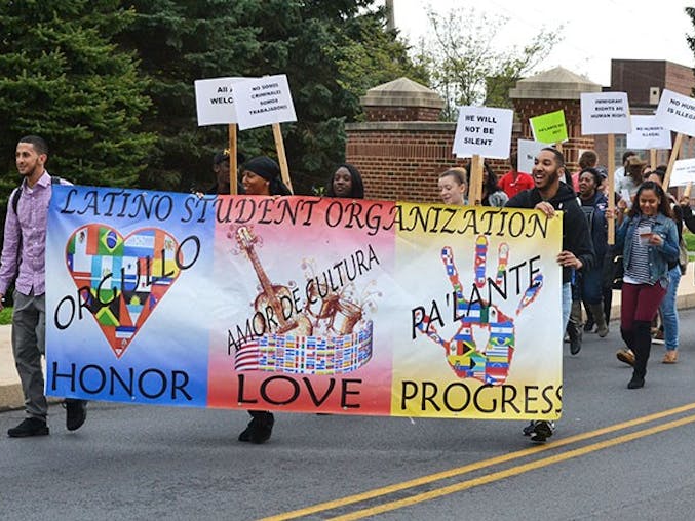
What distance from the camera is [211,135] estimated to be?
27.4m

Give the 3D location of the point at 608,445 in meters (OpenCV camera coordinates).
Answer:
(1.62, 1.15, 8.65)

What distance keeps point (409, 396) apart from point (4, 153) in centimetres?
1362

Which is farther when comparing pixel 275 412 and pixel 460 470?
pixel 275 412

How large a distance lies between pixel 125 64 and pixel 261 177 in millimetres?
13478

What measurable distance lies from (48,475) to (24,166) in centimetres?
207

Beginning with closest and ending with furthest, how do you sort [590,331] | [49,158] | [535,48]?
[590,331] < [49,158] < [535,48]

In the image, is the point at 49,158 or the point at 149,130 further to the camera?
the point at 149,130

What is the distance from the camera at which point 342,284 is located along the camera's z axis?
8.53 meters

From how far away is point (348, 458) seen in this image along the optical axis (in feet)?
26.9

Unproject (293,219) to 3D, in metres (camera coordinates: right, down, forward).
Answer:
(-0.33, -0.25, 8.57)

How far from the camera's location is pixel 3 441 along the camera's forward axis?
873cm

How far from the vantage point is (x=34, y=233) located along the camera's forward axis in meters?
8.79

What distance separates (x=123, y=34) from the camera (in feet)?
88.3

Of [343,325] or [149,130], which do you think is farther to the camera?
[149,130]

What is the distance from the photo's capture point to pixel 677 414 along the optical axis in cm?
982

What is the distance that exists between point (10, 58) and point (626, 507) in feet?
49.1

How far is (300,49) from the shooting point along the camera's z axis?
3045cm

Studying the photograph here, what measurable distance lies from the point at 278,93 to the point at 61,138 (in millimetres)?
8576

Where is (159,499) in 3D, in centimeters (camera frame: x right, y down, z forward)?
(-95, 121, 708)

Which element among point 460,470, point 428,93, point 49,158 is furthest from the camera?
point 428,93

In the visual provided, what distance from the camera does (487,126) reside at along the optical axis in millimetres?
11637

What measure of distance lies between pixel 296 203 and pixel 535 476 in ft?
7.31
